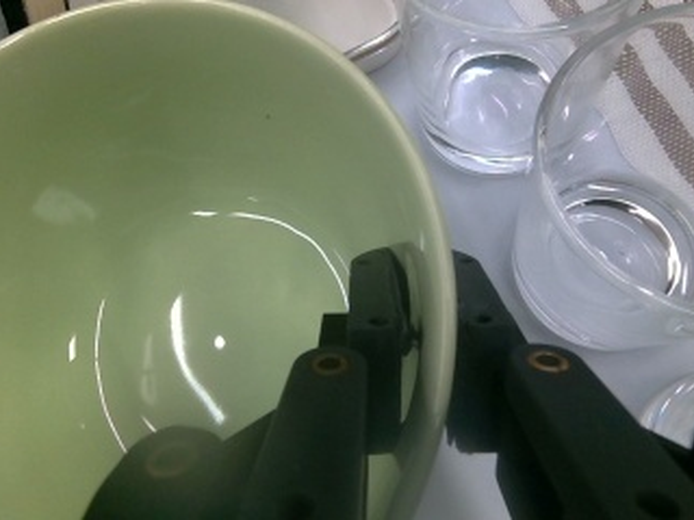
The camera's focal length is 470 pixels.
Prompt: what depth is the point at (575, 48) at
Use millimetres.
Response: 195 millimetres.

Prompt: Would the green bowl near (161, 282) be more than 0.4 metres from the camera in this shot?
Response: No.

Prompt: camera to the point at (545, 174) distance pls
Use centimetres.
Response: 18.0 centimetres.

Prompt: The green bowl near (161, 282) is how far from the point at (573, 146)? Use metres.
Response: 0.172 metres.

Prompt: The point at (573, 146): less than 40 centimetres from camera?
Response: Yes.

